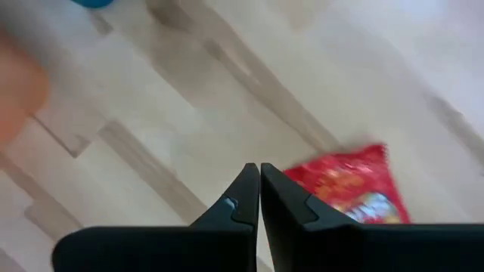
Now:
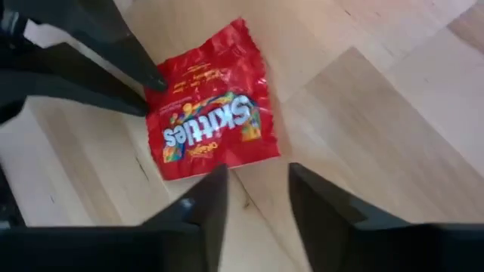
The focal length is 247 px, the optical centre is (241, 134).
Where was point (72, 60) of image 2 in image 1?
out of view
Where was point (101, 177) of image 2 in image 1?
out of view
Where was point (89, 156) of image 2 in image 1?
out of view
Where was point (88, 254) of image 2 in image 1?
on the gripper
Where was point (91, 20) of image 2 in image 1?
out of view
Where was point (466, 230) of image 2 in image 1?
on the gripper
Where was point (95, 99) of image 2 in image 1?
out of view
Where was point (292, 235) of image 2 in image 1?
out of view
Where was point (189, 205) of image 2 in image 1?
on the gripper
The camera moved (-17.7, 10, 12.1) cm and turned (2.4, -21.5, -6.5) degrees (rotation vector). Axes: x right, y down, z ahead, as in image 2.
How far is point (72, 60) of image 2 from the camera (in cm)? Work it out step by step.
Match in image 1: out of view, so can't triangulate
Estimated depth ≈ 15.0 cm
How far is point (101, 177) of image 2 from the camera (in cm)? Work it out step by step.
Match in image 1: out of view, so can't triangulate
Estimated depth ≈ 17.8 cm
